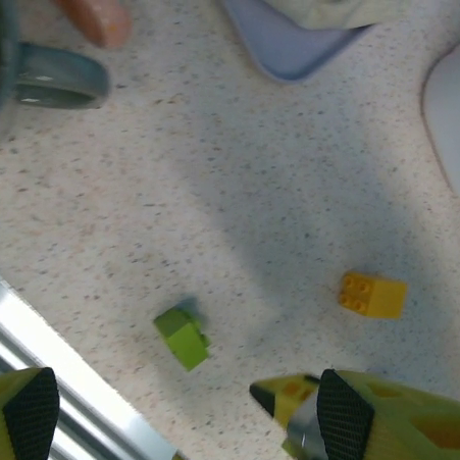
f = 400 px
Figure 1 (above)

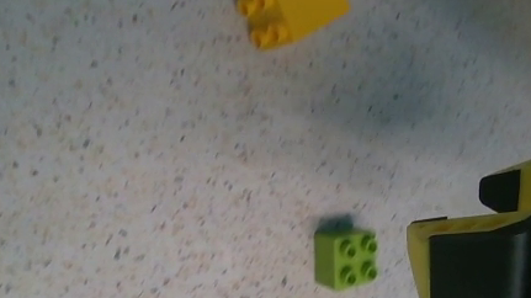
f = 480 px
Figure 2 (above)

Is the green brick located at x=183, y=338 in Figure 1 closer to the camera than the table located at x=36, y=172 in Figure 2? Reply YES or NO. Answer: NO
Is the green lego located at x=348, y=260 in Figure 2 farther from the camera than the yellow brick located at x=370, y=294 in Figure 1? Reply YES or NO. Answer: NO
